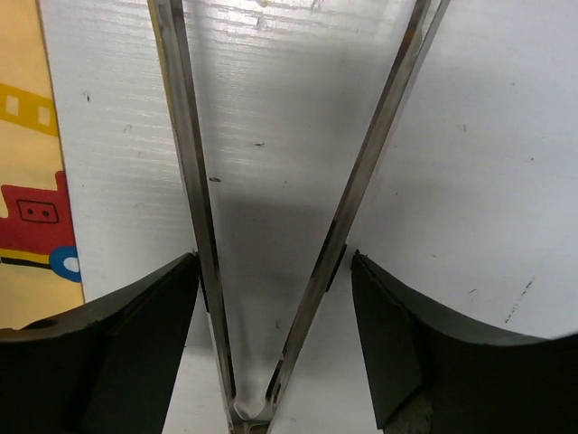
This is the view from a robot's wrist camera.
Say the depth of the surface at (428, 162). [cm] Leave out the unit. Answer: 13.0
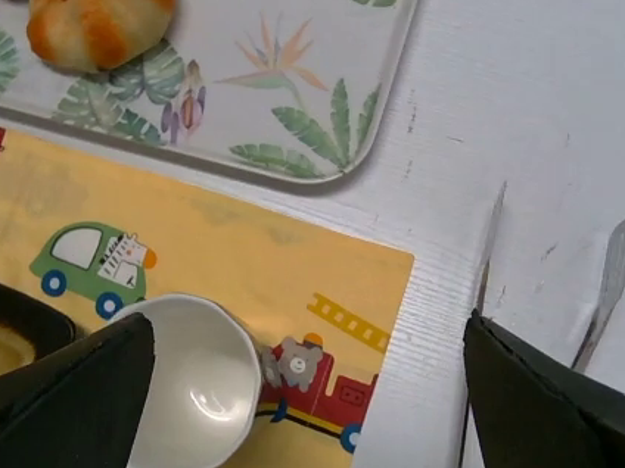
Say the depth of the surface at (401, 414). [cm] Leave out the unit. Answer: 35.1
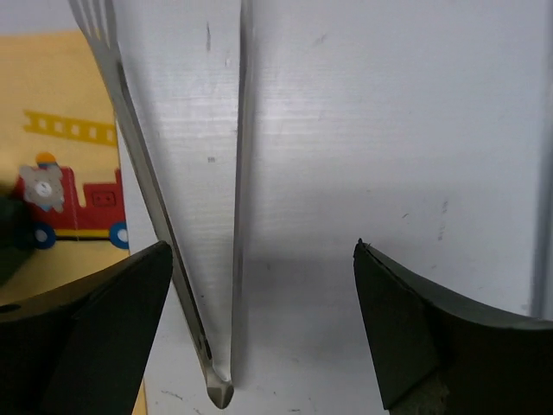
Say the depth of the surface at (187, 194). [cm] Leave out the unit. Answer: 20.9
